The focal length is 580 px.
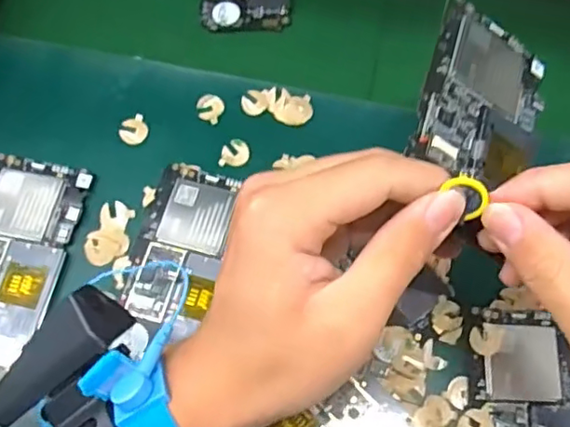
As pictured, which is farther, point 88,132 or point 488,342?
point 88,132

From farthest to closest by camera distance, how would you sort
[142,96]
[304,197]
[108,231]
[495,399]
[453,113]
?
1. [142,96]
2. [108,231]
3. [495,399]
4. [453,113]
5. [304,197]

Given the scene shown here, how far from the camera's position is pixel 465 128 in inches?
10.48

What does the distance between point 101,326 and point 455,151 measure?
0.18 metres

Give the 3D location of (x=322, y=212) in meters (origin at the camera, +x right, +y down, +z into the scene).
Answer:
(0.014, 0.000, 0.211)

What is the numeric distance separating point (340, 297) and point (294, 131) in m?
0.20

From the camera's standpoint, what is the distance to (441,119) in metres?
0.26

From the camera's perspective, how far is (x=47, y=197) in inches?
14.69

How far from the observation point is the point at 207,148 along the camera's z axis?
1.271 ft

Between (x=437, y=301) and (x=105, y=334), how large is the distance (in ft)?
0.60

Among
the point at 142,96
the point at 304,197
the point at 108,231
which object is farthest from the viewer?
the point at 142,96

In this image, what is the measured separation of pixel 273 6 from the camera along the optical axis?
0.45 metres

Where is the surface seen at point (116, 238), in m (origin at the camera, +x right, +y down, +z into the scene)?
(-0.102, 0.016, 0.365)

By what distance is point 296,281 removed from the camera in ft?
0.69

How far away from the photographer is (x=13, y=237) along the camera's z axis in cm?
36.5

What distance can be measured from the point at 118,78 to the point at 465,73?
0.794 feet

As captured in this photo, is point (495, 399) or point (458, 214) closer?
point (458, 214)

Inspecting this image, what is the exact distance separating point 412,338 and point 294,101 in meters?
0.17

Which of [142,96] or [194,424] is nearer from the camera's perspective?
[194,424]

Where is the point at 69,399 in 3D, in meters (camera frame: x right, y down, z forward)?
(-0.095, 0.082, 0.261)

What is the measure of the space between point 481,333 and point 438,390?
0.04 m

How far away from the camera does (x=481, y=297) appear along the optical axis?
33.6 cm

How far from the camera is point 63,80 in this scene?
1.350ft
